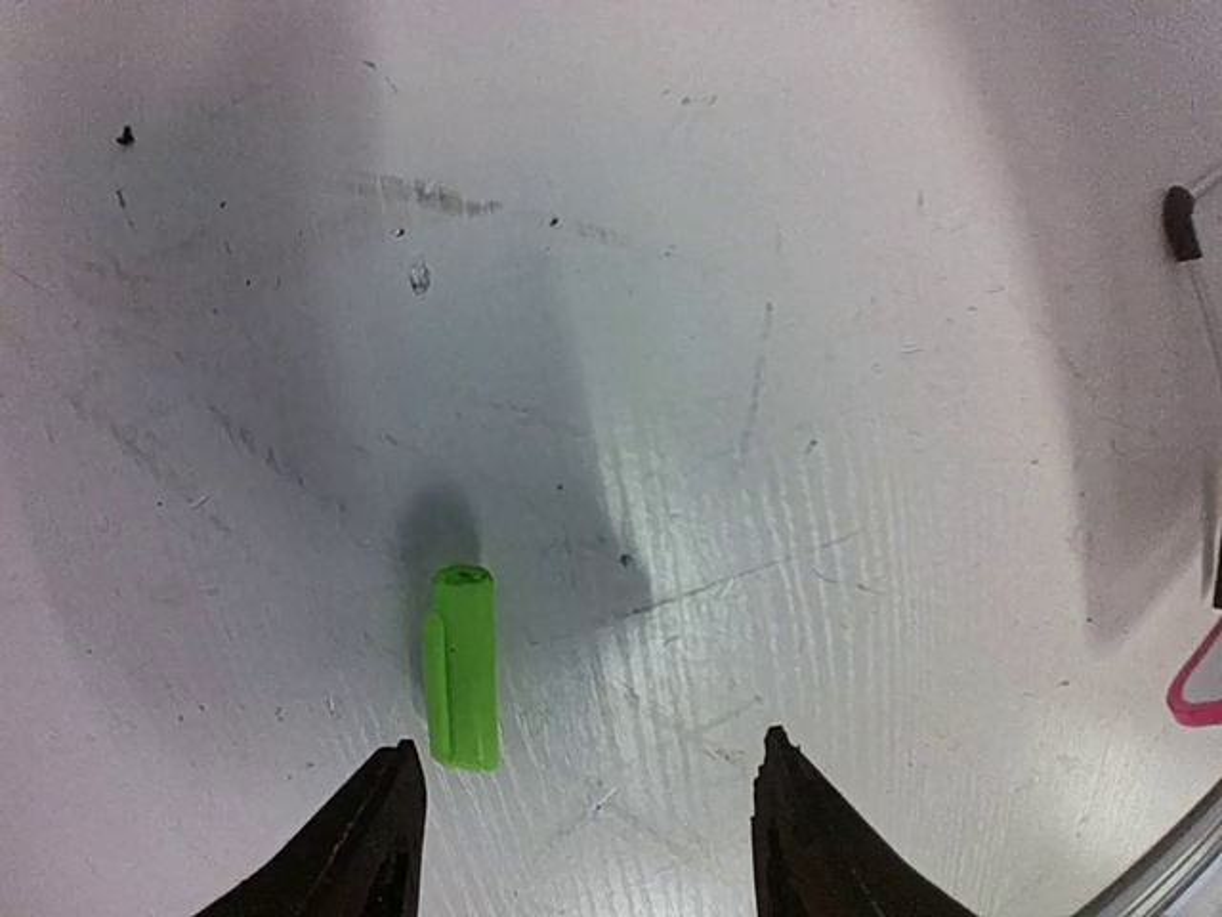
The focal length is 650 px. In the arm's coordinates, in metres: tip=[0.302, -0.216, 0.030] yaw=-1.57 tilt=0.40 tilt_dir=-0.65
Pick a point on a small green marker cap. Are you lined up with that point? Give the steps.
Small green marker cap: at (461, 625)
Where the gripper would land: (556, 680)
Gap right in the picture ~ -0.019 m
Gap up in the picture ~ 0.018 m
Picture right, in the arm's axes = (cos(yaw), sin(yaw)) = (cos(-1.57), sin(-1.57)) = (0.001, -1.000)
Picture up, in the arm's axes = (-sin(yaw), cos(yaw)) = (1.000, 0.001)
Move = gap right * picture right + gap up * picture up = -0.019 * (0.001, -1.000) + 0.018 * (1.000, 0.001) = (0.018, 0.019) m
New position = tip + move = (0.302, -0.216) + (0.018, 0.019) = (0.320, -0.197) m
Distance to move = sqrt(0.018**2 + 0.019**2) = 0.026 m
Lined up (within 0.02 m)? 0.026 >= 0.02, so no
